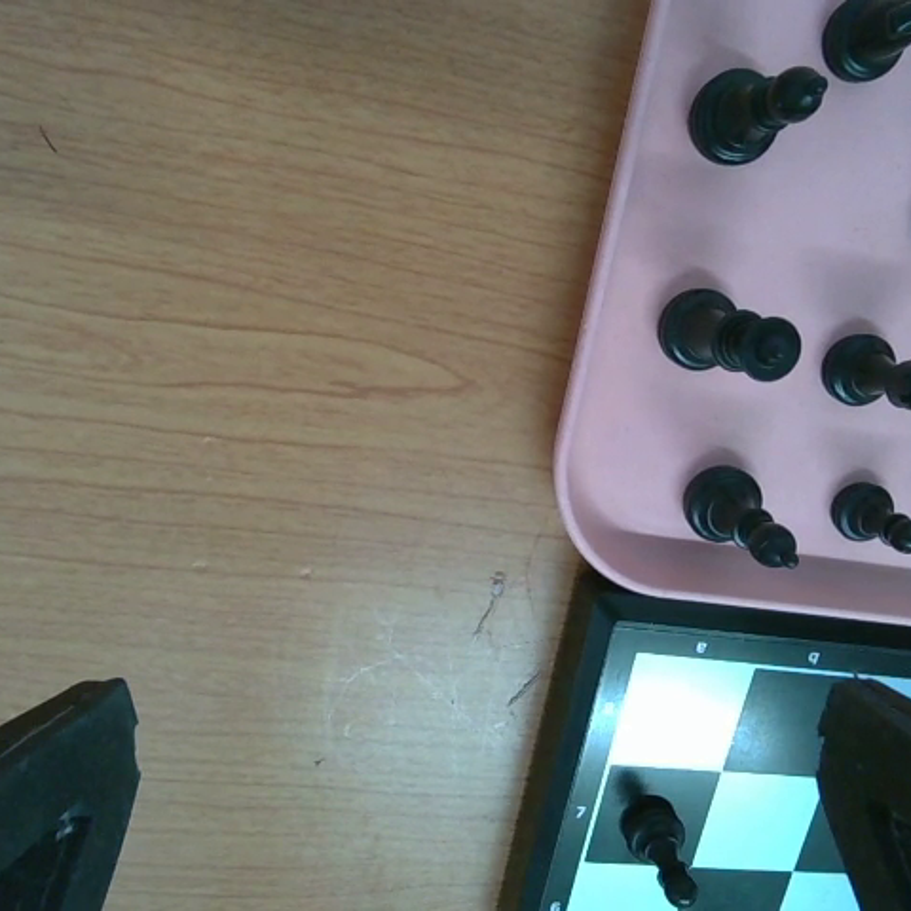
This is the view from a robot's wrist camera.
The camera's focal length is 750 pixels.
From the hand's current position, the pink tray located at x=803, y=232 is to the right.
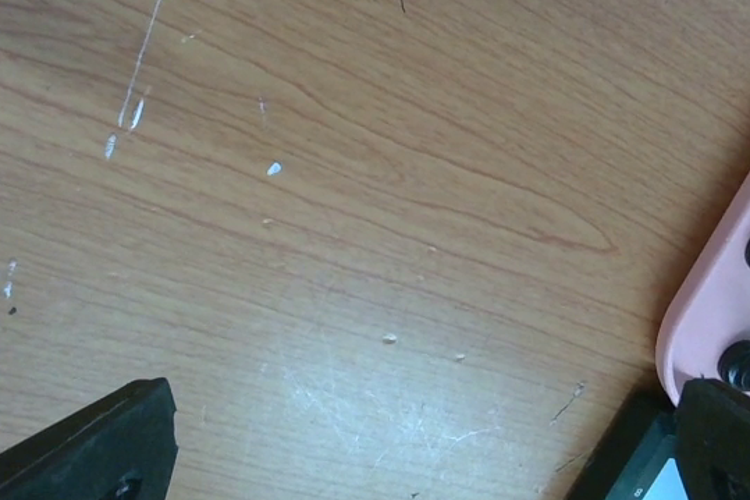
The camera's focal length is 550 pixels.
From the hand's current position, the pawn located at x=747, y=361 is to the right.
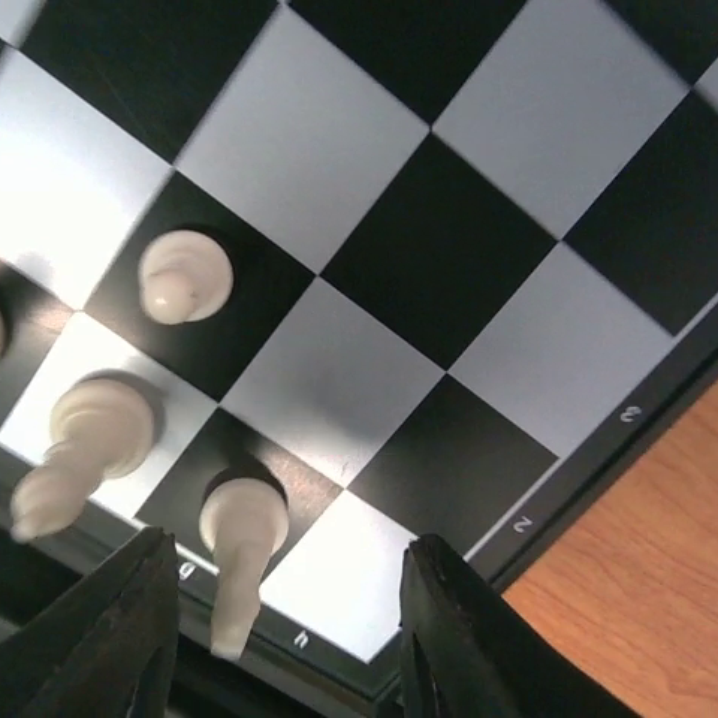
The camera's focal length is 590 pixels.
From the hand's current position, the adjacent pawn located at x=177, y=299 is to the left.
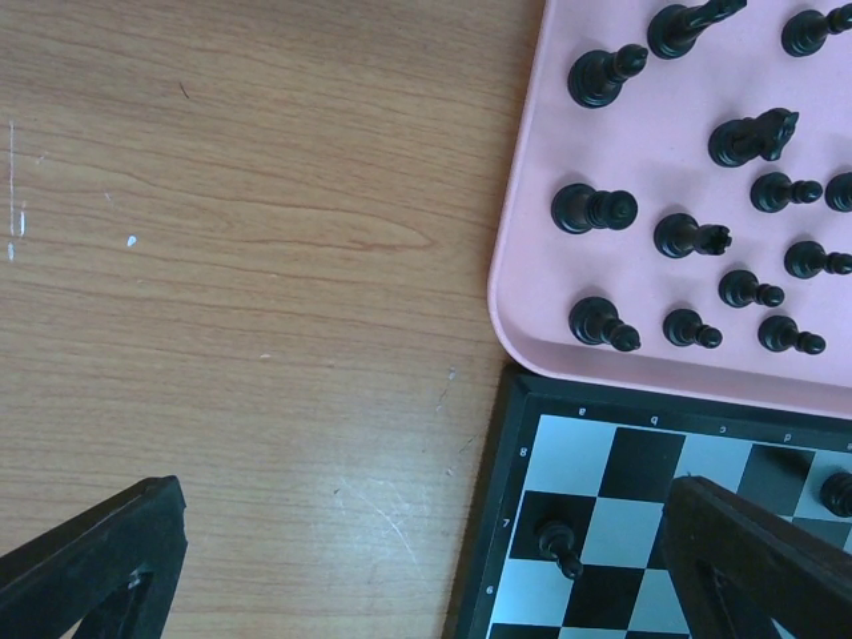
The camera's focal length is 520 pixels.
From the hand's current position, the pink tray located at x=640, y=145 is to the right.
